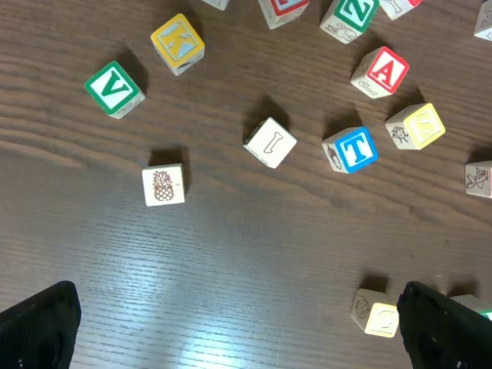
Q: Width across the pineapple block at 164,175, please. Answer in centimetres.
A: That'd be about 3.1cm.
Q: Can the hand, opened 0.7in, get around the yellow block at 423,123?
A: No
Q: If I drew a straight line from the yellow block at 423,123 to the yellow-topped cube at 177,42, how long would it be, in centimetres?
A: Approximately 21.2cm.
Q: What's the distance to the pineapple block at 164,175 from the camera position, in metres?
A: 0.260m or so.
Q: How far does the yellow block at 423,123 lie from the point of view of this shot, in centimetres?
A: Roughly 28.0cm from the viewpoint.
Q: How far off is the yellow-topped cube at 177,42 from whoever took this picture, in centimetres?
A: About 24.9cm from the camera.
